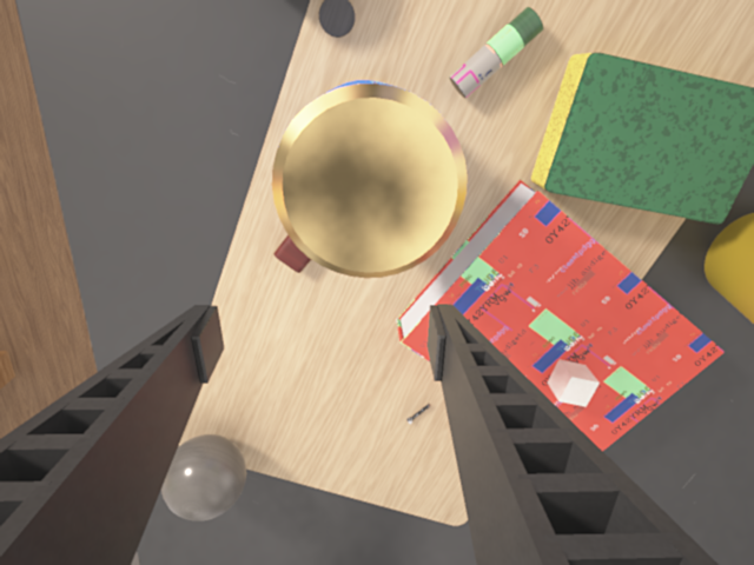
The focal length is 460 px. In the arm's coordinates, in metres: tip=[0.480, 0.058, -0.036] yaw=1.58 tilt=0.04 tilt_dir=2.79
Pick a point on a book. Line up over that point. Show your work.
Book: pixel (564, 313)
Where the gripper would land: (333, 262)
Error right in the image ≈ 0.134 m
Error up in the image ≈ -0.072 m
Image right, in the arm's axes = (cos(yaw), sin(yaw)) = (cos(1.58), sin(1.58)) = (-0.009, 1.000)
Image up, in the arm's axes = (-sin(yaw), cos(yaw)) = (-1.000, -0.009)
Move = error right * image right + error up * image up = 0.134 * (-0.009, 1.000) + (-0.072) * (-1.000, -0.009) = (0.071, 0.135) m
New position = tip + move = (0.480, 0.058) + (0.071, 0.135) = (0.551, 0.193) m
Length of the move = sqrt(0.071^2 + 0.135^2) = 0.153 m
Lined up already (within 0.02 m)? 0.153 >= 0.02, so no
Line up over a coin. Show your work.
Coin: pixel (337, 17)
Where the gripper would land: (333, 262)
Error right in the image ≈ -0.001 m
Error up in the image ≈ 0.087 m
Image right, in the arm's axes = (cos(yaw), sin(yaw)) = (cos(1.58), sin(1.58)) = (-0.009, 1.000)
Image up, in the arm's axes = (-sin(yaw), cos(yaw)) = (-1.000, -0.009)
Move = error right * image right + error up * image up = -0.001 * (-0.009, 1.000) + 0.087 * (-1.000, -0.009) = (-0.087, -0.002) m
New position = tip + move = (0.480, 0.058) + (-0.087, -0.002) = (0.393, 0.056) m
Length of the move = sqrt((-0.087)^2 + (-0.002)^2) = 0.087 m
Lined up already (within 0.02 m)? 0.087 >= 0.02, so no
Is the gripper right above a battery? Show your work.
Battery: pixel (497, 52)
Where the gripper would land: (333, 262)
Error right in the image ≈ 0.081 m
Error up in the image ≈ 0.071 m
Image right, in the arm's axes = (cos(yaw), sin(yaw)) = (cos(1.58), sin(1.58)) = (-0.009, 1.000)
Image up, in the arm's axes = (-sin(yaw), cos(yaw)) = (-1.000, -0.009)
Move = error right * image right + error up * image up = 0.081 * (-0.009, 1.000) + 0.071 * (-1.000, -0.009) = (-0.072, 0.080) m
New position = tip + move = (0.480, 0.058) + (-0.072, 0.080) = (0.408, 0.138) m
Length of the move = sqrt((-0.072)^2 + 0.080^2) = 0.108 m
Lined up (within 0.02 m)? 0.108 >= 0.02, so no
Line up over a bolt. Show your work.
Bolt: pixel (417, 413)
Where the gripper would land: (333, 262)
Error right in the image ≈ 0.051 m
Error up in the image ≈ -0.170 m
Image right, in the arm's axes = (cos(yaw), sin(yaw)) = (cos(1.58), sin(1.58)) = (-0.009, 1.000)
Image up, in the arm's axes = (-sin(yaw), cos(yaw)) = (-1.000, -0.009)
Move = error right * image right + error up * image up = 0.051 * (-0.009, 1.000) + (-0.170) * (-1.000, -0.009) = (0.170, 0.053) m
New position = tip + move = (0.480, 0.058) + (0.170, 0.053) = (0.650, 0.111) m
Length of the move = sqrt(0.170^2 + 0.053^2) = 0.178 m
Lined up already (within 0.02 m)? 0.178 >= 0.02, so no
